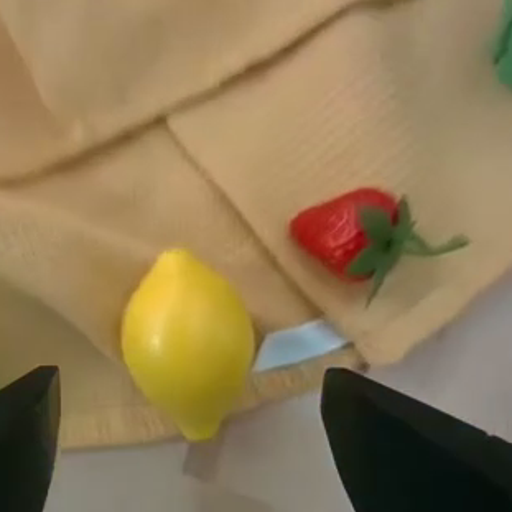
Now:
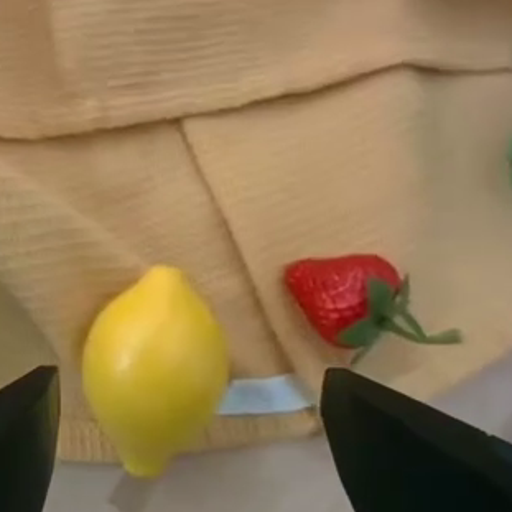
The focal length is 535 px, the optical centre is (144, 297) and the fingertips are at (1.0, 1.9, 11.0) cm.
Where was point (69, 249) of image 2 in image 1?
[88, 258]
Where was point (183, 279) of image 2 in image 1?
[190, 257]
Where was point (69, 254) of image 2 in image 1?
[89, 262]
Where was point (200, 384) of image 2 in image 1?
[229, 349]
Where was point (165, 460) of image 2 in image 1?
[219, 422]
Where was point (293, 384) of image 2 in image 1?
[325, 327]
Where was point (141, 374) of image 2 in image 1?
[174, 353]
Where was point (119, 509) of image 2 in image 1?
[194, 477]
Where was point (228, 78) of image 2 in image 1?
[194, 70]
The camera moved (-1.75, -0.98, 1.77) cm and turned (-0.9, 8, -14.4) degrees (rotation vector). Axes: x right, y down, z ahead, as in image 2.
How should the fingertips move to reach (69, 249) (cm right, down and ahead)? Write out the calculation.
Match in image 1: (88, 258)
Lens distortion: small
Without the rotation = (88, 258) rotated by (0.9, -8, 14.4) degrees = (24, 226)
Disparity in x = 24 − 69 = -45 px
Pixels from centre = 24 − 144 = -120 px
Depth = (focal length × move right − pixels from centre × move ahead) / disparity = (535 × (-1.75) − (-120) × 1.77) / (-45) = (-936.25 − (-212.4)) / (-45) = -723.85 / (-45) = 16.1 cm
Right of the camera = (x − centre x) × depth / focal length = (69 − 144) × 16.1 / 535 = -2.3 cm
Down from the camera = (y − centre y) × depth / focal length = (249 − 297) × 16.1 / 535 = -1.4 cm
From the fingertips = (right, down, depth) − fingertips = (-2.3, -1.4, 16.1) − (1.0, 1.9, 11.0) = (-3.3, -3.3, 5.1) cm
Would closing now pinch that exact spot? no
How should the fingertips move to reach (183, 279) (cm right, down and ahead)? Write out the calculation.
Match in image 1: (190, 257)
Lens distortion: small
Without the rotation = (190, 257) rotated by (0.9, -8, 14.4) degrees = (125, 252)
Disparity in x = 125 − 183 = -58 px
Pixels from centre = 125 − 144 = -19 px
Depth = (focal length × move right − pixels from centre × move ahead) / disparity = (535 × (-1.75) − (-19) × 1.77) / (-58) = (-936.25 − (-33.63)) / (-58) = -902.62 / (-58) = 15.6 cm
Right of the camera = (x − centre x) × depth / focal length = (183 − 144) × 15.6 / 535 = 1.1 cm
Down from the camera = (y − centre y) × depth / focal length = (279 − 297) × 15.6 / 535 = -0.5 cm
From the fingertips = (right, down, depth) − fingertips = (1.1, -0.5, 15.6) − (1.0, 1.9, 11.0) = (0.1, -2.4, 4.6) cm
Would closing now pinch that exact spot? no
